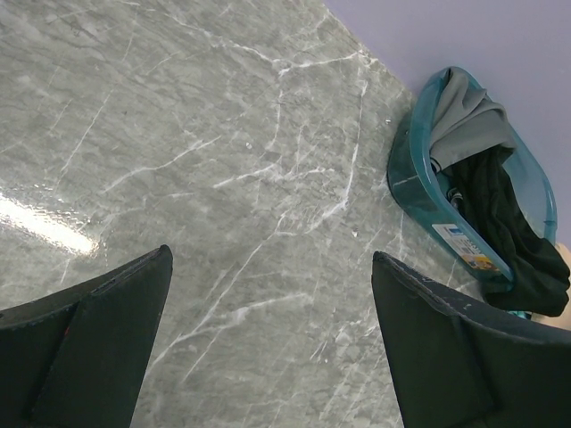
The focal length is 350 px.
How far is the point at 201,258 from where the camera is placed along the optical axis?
336 mm

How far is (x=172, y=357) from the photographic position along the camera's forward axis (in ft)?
1.00

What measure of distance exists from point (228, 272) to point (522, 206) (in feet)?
1.79

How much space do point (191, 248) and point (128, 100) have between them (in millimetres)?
150

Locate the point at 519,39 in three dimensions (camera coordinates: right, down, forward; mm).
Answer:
(313, -235, 459)

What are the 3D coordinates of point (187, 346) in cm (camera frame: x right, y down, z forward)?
(-8.7, 11.8, 31.4)

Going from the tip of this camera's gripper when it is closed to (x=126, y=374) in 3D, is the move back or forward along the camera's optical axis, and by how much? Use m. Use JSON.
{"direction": "back", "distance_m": 0.040}

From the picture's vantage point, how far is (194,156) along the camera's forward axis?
0.35 metres

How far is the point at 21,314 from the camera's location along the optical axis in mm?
80

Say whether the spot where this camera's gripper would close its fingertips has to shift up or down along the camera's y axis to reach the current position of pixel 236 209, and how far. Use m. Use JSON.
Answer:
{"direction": "up", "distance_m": 0.024}

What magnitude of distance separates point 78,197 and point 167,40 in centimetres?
18.6

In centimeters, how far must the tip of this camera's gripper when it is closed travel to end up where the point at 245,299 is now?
21.7

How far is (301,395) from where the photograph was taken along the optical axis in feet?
1.21

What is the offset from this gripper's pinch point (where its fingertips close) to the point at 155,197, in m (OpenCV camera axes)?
(-0.113, -0.035, 0.173)

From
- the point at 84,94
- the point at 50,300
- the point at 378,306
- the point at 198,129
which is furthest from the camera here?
the point at 198,129

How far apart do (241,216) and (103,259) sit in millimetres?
136

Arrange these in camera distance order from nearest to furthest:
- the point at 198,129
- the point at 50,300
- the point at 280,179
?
1. the point at 50,300
2. the point at 198,129
3. the point at 280,179

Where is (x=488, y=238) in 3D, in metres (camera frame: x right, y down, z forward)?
(0.303, 0.033, 0.515)

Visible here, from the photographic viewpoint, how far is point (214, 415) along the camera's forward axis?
0.32m

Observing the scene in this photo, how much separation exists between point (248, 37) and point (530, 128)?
1.576 feet

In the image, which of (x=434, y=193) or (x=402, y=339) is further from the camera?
(x=434, y=193)

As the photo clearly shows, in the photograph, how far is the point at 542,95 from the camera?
515 millimetres

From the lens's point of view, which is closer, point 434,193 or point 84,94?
point 84,94

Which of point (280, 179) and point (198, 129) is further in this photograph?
point (280, 179)

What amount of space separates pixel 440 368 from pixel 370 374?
0.38 m

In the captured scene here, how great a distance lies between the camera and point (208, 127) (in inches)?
14.35

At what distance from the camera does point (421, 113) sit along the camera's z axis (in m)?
0.45
